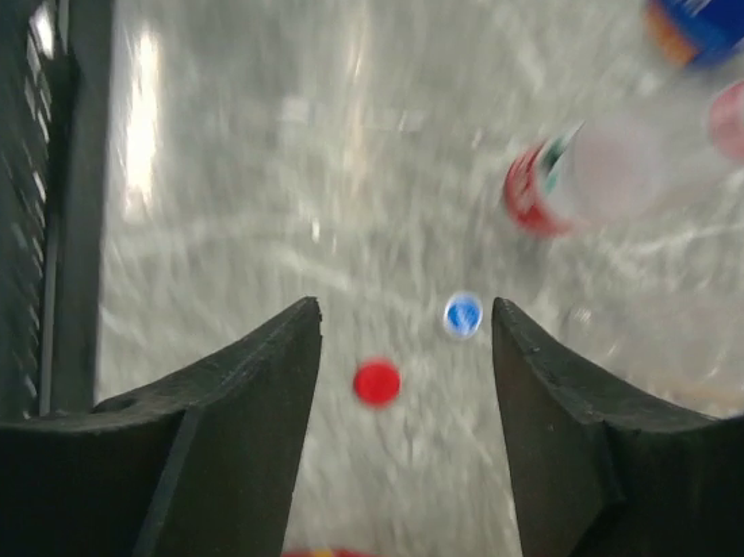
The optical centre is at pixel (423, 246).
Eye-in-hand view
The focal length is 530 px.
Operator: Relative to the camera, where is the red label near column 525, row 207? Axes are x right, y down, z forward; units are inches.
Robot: [2.6, -1.0, 13.4]
